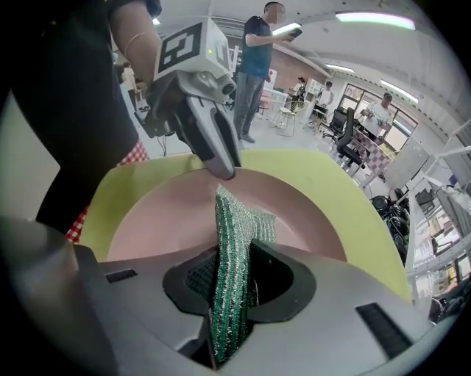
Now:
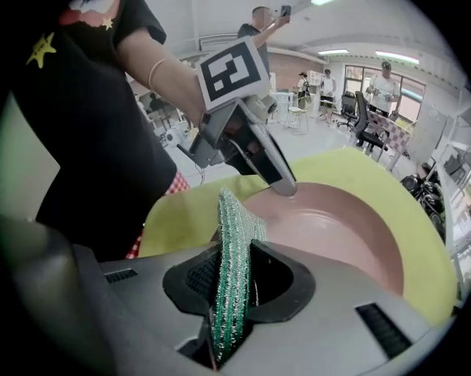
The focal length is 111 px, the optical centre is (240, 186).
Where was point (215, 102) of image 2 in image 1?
[161, 73]
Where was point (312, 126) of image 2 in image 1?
[298, 131]
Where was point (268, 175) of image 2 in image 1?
[202, 152]
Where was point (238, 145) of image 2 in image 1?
[178, 116]
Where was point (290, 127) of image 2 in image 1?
[277, 126]
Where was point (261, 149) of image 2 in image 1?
[195, 123]
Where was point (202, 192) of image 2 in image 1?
[151, 165]
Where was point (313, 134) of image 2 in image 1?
[297, 138]
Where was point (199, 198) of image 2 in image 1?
[147, 171]
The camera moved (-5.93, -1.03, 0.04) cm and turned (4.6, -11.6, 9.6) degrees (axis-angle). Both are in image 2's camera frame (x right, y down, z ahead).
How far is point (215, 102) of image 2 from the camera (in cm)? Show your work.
In image 1: (161, 73)
Lens distortion: too large to triangulate
Depth ~ 10.1 cm
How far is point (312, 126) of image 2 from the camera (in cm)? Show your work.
In image 1: (298, 131)
Lens distortion: too large to triangulate
Depth ~ 241.4 cm
